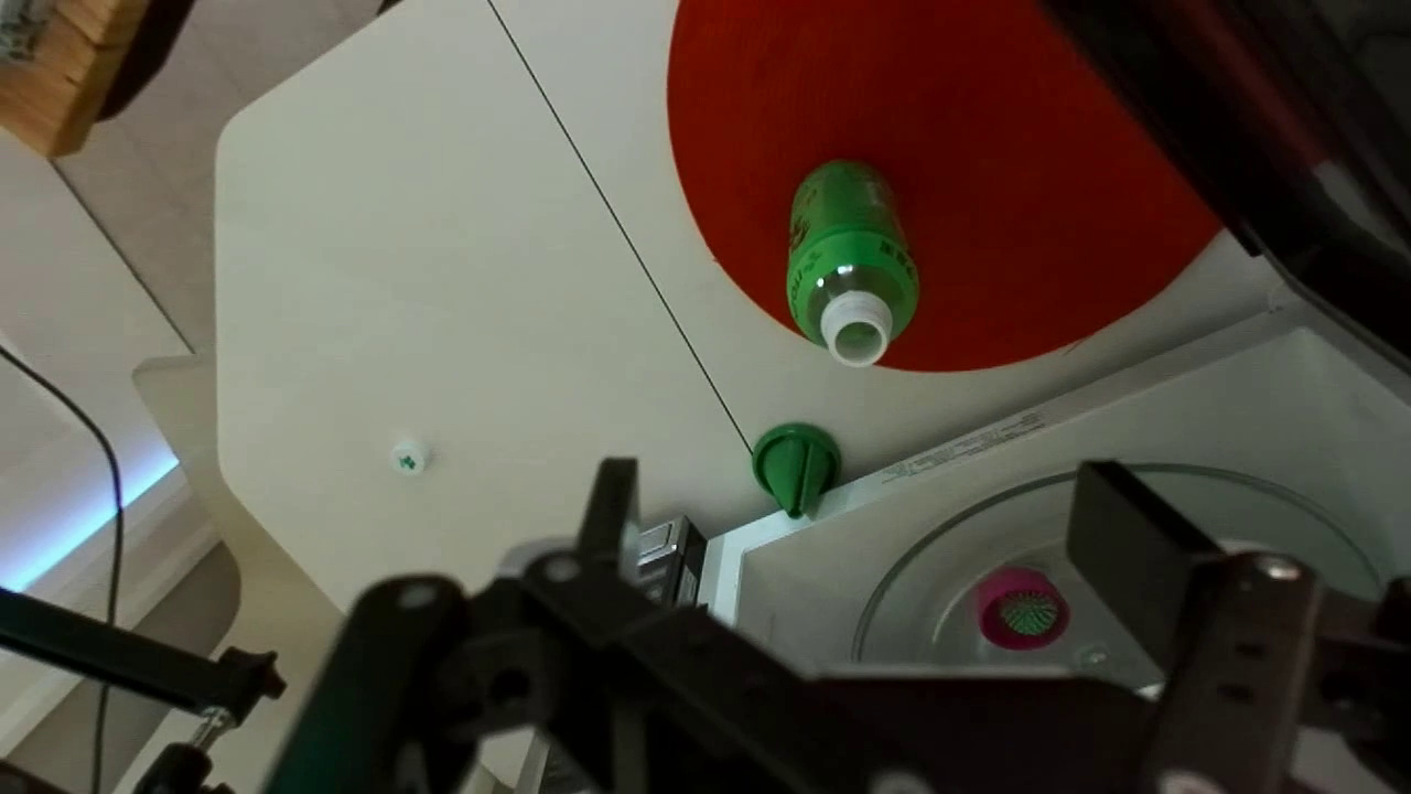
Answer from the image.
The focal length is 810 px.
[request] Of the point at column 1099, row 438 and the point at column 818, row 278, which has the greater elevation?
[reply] The point at column 818, row 278.
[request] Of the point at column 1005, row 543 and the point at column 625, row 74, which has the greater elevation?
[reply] The point at column 1005, row 543.
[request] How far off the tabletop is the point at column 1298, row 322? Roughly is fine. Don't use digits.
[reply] Two inches.
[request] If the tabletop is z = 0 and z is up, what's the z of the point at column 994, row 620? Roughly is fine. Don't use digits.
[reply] Four inches.
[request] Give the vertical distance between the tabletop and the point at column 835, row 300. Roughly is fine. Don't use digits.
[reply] Seven inches.
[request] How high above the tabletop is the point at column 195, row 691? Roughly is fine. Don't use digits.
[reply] Ten inches.
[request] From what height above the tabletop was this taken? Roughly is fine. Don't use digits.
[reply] Twenty-one inches.
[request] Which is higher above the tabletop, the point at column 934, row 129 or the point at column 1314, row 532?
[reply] The point at column 1314, row 532.
